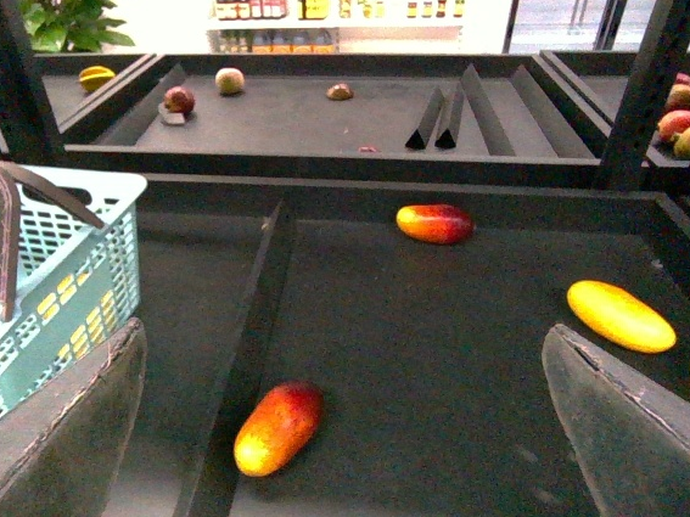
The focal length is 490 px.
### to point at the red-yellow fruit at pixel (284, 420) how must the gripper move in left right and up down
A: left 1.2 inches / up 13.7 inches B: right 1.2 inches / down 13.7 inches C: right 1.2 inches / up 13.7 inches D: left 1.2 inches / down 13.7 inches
D

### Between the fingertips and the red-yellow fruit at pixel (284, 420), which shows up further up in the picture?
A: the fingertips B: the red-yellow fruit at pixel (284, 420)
A

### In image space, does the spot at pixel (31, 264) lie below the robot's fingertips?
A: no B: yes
A

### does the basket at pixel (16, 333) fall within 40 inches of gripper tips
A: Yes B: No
A

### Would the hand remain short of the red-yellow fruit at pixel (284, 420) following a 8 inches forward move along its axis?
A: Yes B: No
A

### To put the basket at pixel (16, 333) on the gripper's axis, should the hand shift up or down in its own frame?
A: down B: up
A

